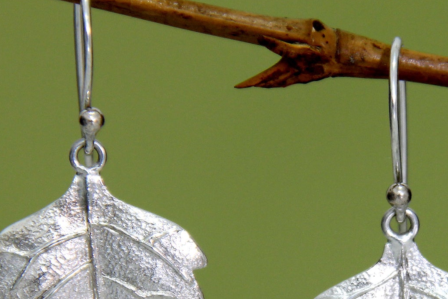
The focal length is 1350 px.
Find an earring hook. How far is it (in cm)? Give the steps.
Location: (398, 136)
Edge pixels: (396, 38), (400, 223)
Apparent size = √((400 - 396)² + (223 - 38)²) = 185 px
Actual size ≈ 1.8 cm
Distance from the camera = focal length × actual size / apparent size = 1350 × 1.8 / 185 = 13.1 cm
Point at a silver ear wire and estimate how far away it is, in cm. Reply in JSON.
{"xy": [84, 67], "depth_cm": 13.4}
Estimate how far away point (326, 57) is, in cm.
13.0
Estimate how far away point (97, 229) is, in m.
0.133
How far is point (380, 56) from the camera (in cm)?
13.0
